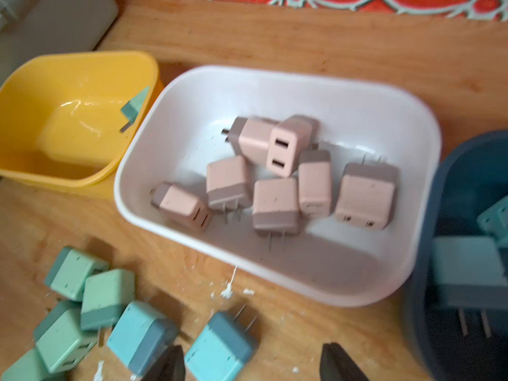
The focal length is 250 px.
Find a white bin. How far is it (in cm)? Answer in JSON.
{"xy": [346, 265], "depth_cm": 21.4}
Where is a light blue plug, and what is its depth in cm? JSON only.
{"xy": [223, 348], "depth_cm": 19.1}
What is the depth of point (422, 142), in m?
0.180
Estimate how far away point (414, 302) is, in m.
0.137
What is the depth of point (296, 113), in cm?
24.6
